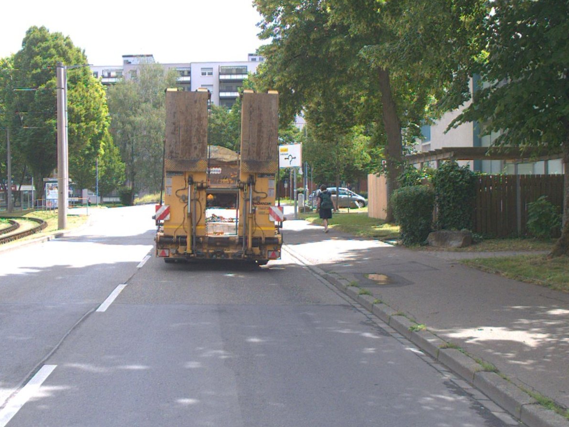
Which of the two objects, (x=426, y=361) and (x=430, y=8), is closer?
(x=426, y=361)

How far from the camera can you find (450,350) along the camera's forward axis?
24.9ft

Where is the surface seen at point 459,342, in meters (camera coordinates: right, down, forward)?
(1.75, 1.23, 7.96)

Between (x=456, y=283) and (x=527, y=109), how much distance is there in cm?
376

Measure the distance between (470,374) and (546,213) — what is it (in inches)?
527

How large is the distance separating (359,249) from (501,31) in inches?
280

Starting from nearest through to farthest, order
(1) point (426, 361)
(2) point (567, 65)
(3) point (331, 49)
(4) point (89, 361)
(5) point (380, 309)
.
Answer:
(4) point (89, 361)
(1) point (426, 361)
(5) point (380, 309)
(2) point (567, 65)
(3) point (331, 49)

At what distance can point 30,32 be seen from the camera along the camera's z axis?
208 ft

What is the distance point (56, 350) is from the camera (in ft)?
24.7

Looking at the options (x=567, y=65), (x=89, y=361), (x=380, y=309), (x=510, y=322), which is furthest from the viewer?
(x=567, y=65)

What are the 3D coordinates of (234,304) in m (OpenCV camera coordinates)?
(-0.72, 1.22, 11.01)

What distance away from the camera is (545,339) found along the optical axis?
7982 mm

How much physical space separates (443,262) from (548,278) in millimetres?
3591

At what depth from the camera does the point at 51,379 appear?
6.35m

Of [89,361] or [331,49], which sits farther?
[331,49]

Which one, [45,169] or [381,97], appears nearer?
[381,97]

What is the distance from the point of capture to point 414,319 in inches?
365

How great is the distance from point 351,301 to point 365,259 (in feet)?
20.8

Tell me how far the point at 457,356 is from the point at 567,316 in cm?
251

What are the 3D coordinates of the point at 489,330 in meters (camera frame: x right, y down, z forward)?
(2.17, 1.19, 8.46)

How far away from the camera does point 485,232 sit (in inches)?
799

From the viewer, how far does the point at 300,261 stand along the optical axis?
717 inches

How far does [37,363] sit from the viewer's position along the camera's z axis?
22.9 ft
